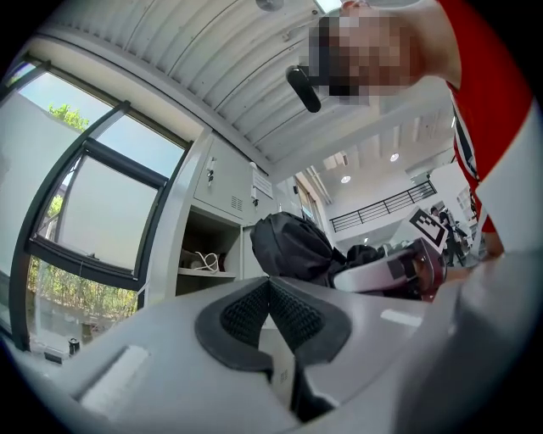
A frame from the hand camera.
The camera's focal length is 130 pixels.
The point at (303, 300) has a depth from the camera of 7.0 cm.
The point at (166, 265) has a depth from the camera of 29.1 cm.
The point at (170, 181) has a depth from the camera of 90.2 cm.
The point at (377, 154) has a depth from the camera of 361.8 cm.
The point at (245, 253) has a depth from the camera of 52.4 cm.
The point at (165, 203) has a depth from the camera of 83.6 cm.
